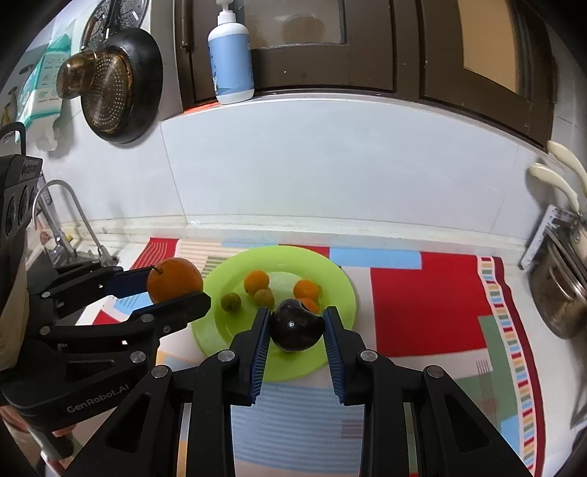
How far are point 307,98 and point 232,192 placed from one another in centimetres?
18.8

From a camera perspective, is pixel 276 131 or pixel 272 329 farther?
pixel 276 131

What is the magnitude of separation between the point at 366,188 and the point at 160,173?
0.353 m

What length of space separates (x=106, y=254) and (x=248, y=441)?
1.566ft

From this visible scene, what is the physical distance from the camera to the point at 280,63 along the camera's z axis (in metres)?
0.256

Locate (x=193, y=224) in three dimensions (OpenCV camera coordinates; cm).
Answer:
(-19.6, -5.3, 39.7)

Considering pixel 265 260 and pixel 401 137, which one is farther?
pixel 265 260

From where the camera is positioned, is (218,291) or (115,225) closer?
(218,291)

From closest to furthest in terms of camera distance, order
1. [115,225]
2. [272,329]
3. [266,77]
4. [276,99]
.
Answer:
[272,329] < [276,99] < [266,77] < [115,225]

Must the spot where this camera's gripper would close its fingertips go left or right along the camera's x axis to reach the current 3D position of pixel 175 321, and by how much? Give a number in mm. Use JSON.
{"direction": "left", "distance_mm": 68}

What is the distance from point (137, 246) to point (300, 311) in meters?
0.496

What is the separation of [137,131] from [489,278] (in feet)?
2.172

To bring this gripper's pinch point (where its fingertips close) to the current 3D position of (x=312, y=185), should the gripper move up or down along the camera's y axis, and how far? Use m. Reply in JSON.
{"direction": "up", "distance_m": 0.135}

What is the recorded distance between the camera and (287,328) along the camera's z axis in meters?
0.107

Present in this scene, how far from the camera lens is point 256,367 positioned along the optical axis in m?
0.077

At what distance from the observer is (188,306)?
0.398 feet

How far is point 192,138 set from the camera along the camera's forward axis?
29.0cm

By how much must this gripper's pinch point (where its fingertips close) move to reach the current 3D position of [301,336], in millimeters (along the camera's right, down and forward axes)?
(1, 5, -23)

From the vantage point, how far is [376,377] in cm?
6.4

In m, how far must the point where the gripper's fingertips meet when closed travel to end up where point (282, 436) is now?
0.155

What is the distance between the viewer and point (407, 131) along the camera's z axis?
0.243 meters

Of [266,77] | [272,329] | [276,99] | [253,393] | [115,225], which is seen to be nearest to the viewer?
[253,393]

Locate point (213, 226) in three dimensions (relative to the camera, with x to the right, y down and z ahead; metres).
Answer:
(-0.150, -0.046, 0.386)

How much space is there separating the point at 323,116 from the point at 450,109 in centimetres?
22.1

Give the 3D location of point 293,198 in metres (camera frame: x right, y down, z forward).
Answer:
(-0.005, -0.083, 0.342)

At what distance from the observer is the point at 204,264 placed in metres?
0.370

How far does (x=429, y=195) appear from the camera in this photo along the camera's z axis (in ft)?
0.974
